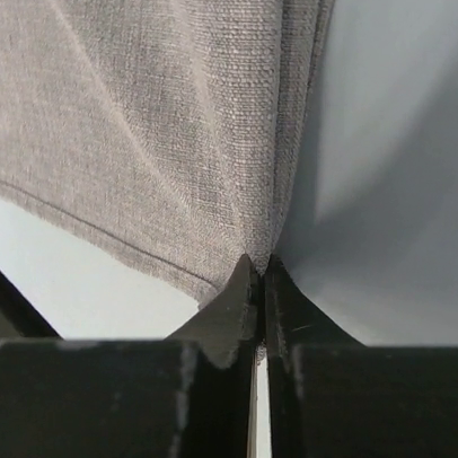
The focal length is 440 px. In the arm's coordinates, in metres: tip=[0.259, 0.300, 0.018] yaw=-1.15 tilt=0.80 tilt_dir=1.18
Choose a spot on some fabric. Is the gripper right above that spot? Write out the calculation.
Fabric: at (122, 84)
Spot straight below the gripper: (274, 246)
Error right in the image: about -0.057 m
Error up in the image: about 0.054 m
Image right, in the arm's axes = (cos(yaw), sin(yaw)) = (cos(-1.15), sin(-1.15)) = (0.408, -0.913)
Image up, in the arm's axes = (-sin(yaw), cos(yaw)) = (0.913, 0.408)
Move = error right * image right + error up * image up = -0.057 * (0.408, -0.913) + 0.054 * (0.913, 0.408) = (0.026, 0.074) m
New position = tip + move = (0.259, 0.300) + (0.026, 0.074) = (0.285, 0.374) m
Length of the move = sqrt(0.026^2 + 0.074^2) = 0.078 m
Lined up (within 0.02 m)? 0.078 >= 0.02, so no
